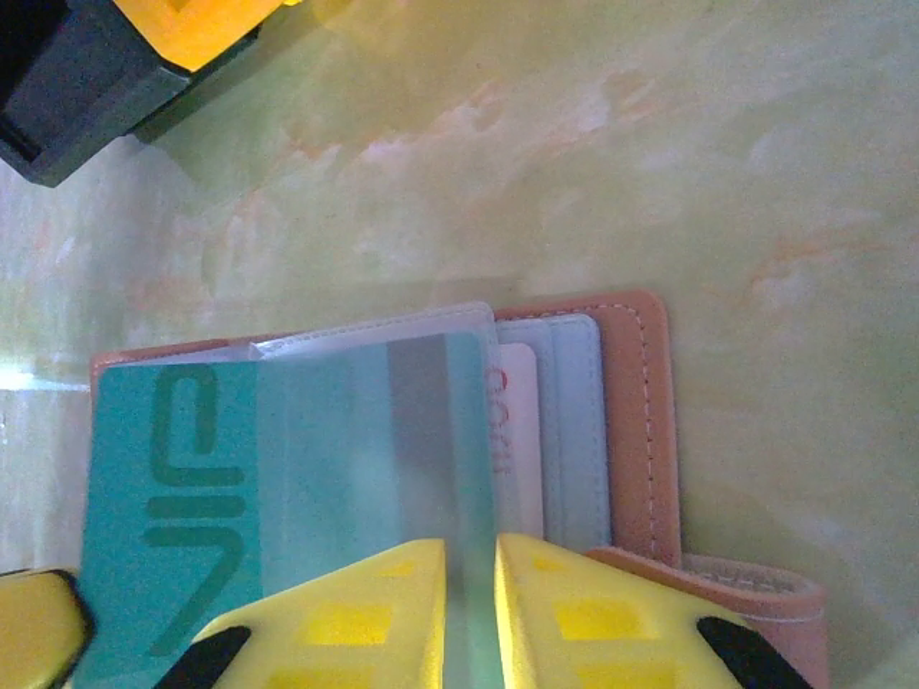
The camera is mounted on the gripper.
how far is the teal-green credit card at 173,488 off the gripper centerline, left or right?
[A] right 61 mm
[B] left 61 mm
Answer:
[B] left 61 mm
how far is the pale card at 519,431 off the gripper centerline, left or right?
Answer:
Right 8 mm.
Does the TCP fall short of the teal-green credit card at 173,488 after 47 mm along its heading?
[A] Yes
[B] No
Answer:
[B] No
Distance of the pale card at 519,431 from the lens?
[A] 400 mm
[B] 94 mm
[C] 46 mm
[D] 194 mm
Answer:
[B] 94 mm
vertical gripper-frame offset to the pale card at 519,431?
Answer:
Up 19 mm.
